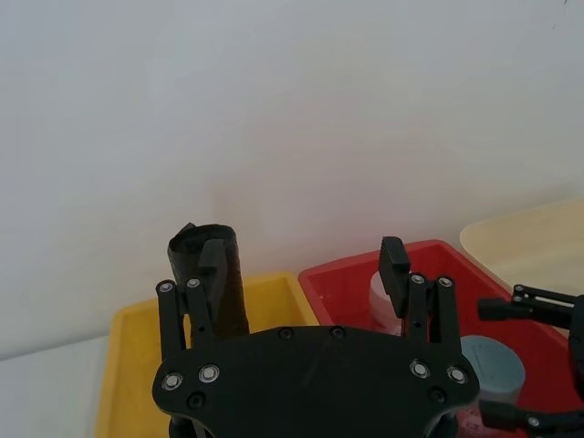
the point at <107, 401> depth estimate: 11 in
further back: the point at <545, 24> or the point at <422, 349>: the point at <545, 24>
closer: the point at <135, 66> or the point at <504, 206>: the point at <135, 66>
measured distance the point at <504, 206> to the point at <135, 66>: 20 in
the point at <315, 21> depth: 13 in
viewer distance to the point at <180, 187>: 15 in
